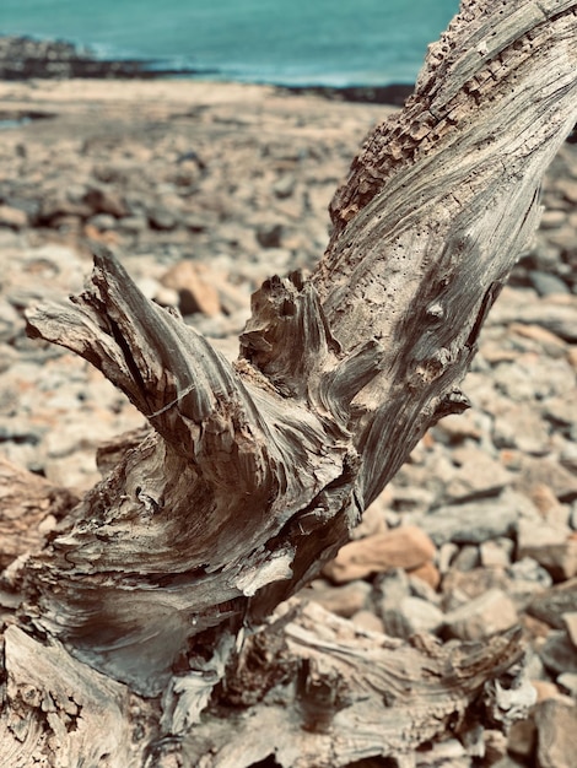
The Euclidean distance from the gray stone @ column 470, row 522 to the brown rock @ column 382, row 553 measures 0.7 feet.
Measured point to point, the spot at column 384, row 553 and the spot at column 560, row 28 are 2.9 feet apart.
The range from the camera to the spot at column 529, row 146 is 4.2 feet.
